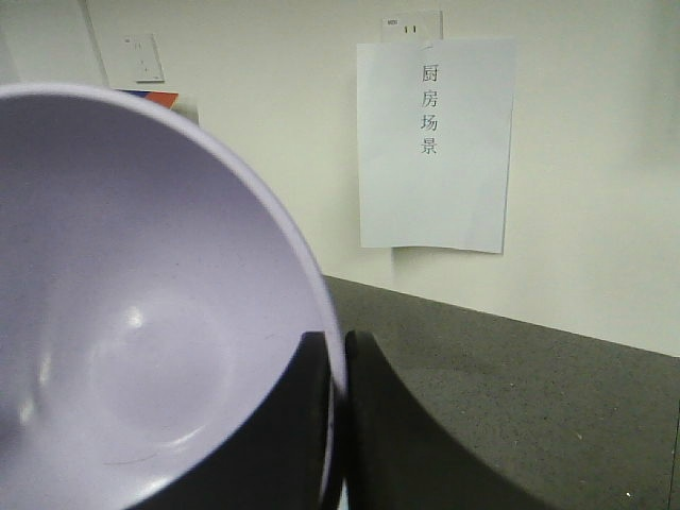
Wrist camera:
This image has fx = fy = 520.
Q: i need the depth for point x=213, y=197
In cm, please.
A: About 14.5 cm.
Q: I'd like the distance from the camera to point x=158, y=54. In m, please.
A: About 0.975 m.
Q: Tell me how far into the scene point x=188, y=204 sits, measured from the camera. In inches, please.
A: About 5.9 in.
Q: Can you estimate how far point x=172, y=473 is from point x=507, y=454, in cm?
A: About 50.3 cm.
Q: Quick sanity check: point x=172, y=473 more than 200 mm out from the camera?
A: No.
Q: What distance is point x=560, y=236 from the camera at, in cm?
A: About 71.5 cm.
